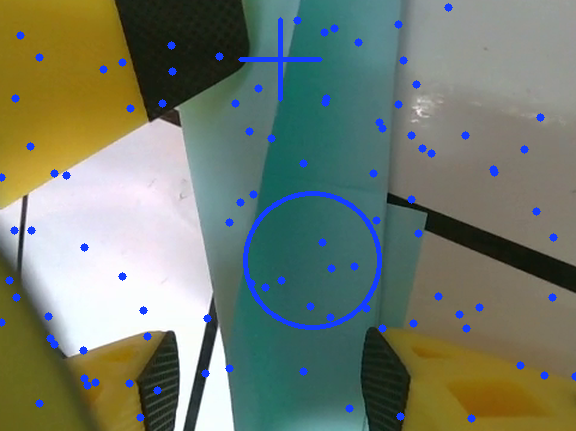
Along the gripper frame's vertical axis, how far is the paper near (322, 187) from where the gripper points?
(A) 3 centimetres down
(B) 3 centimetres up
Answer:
B
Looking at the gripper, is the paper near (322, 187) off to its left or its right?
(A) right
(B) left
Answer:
A
